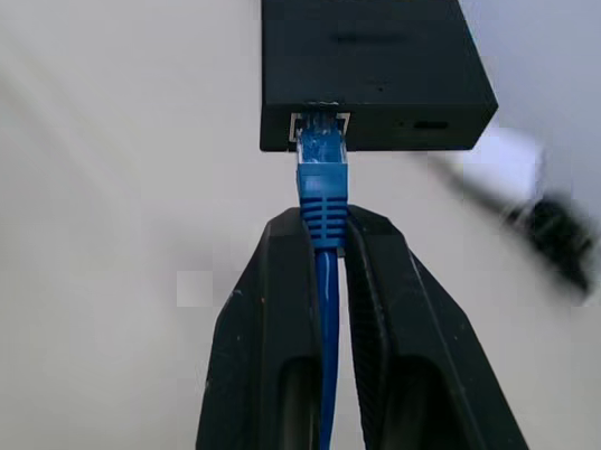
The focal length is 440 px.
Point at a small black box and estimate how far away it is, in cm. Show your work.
Location: (382, 57)
Edges: (262, 68), (482, 68)
Size in pixels = 482 - 262 = 220 px
Physical size ≈ 5.4 cm
Distance from the camera = focal length × physical size / size in pixels = 440 × 5.4 / 220 = 10.8 cm
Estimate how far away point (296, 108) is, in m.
0.100
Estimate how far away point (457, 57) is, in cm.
10.8
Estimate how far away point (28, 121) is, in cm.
24.4
